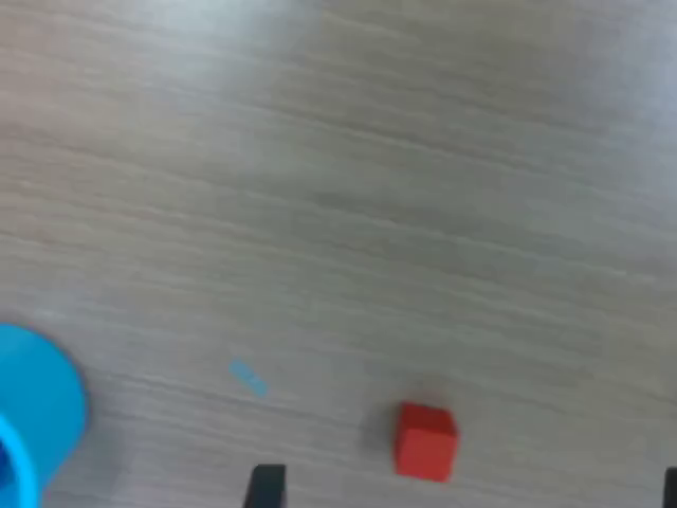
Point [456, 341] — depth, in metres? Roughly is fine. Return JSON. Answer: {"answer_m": 0.32}
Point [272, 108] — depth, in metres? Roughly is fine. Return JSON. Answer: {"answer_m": 0.29}
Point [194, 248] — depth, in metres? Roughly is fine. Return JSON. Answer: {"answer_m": 0.31}
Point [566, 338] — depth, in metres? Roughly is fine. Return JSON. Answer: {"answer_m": 0.32}
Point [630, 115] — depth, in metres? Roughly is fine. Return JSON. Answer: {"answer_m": 0.29}
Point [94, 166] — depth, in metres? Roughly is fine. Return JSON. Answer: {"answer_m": 0.30}
